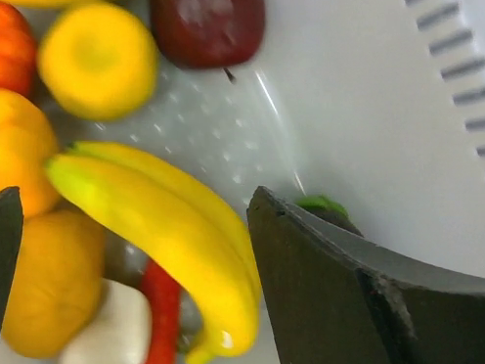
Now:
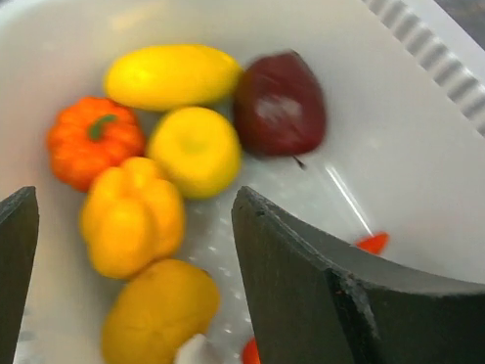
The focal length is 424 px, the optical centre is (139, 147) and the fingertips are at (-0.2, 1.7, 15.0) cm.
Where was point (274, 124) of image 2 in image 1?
[199, 30]
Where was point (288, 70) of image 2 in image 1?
out of view
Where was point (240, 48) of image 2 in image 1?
out of view
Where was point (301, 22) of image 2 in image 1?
out of view
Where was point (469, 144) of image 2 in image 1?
[417, 62]
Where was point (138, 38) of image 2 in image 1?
out of view
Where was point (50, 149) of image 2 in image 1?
out of view
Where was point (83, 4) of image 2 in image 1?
out of view
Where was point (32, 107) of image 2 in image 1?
out of view
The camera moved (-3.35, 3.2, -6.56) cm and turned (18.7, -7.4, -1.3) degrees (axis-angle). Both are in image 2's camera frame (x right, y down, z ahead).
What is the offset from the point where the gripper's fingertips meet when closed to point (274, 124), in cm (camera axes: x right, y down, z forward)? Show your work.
In image 1: (199, 30)
Lens distortion: small
With the camera's turn undone = (199, 30) rotated by (-18.7, 7.4, 1.3) degrees = (255, 172)
Disparity in y = 172 - 124 = 48 px
Pixels from centre = 172 - 147 = 25 px
Depth = (focal length · move down - pixels from centre · move ahead) / disparity = (424 · 3.2 - 25 · (-6.56)) / 48 = (1356.8 - (-164)) / 48 = 1520.8 / 48 = 31.7 cm
Right of the camera = (x - centre x) · depth / focal length = (274 - 139) · 31.7 / 424 = 10.1 cm
Down from the camera = (y - centre y) · depth / focal length = (124 - 147) · 31.7 / 424 = -1.7 cm
Offset = (right, down, depth) - fingertips = (10.1, -1.7, 31.7) - (-0.2, 1.7, 15.0) = (10.3, -3.4, 16.7) cm
Between the fingers? no
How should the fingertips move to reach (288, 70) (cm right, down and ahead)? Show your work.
In image 1: out of view, so can't triangulate
Estimated depth ≈ 32.0 cm
Right of the camera = (x - centre x) · depth / focal length = (288 - 139) · 32.0 / 424 = 11.2 cm
Down from the camera = (y - centre y) · depth / focal length = (70 - 147) · 32.0 / 424 = -5.8 cm
Offset = (right, down, depth) - fingertips = (11.2, -5.8, 32.0) - (-0.2, 1.7, 15.0) = (11.4, -7.5, 17.0) cm
Between the fingers? no
